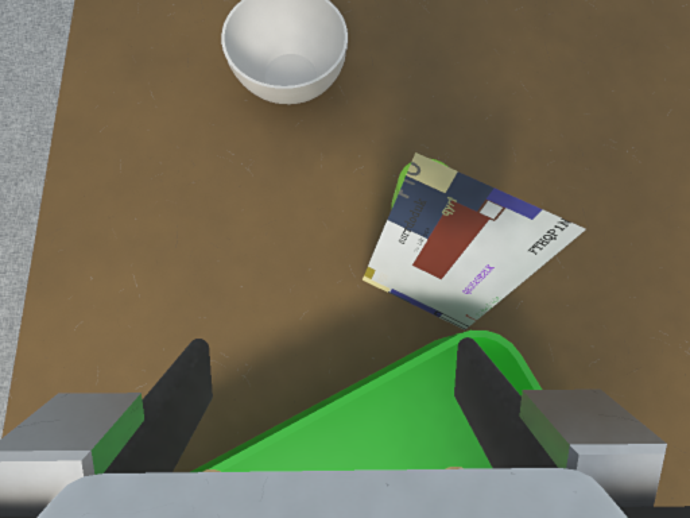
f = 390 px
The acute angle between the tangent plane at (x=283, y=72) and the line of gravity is 90°.
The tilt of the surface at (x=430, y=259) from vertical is 16°.
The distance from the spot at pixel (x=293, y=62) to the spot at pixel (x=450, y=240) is 21.9 centimeters.
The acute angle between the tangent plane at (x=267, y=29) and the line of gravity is 35°.
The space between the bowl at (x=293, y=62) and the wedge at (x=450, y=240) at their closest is 11.3 centimeters.
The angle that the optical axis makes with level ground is 74°.
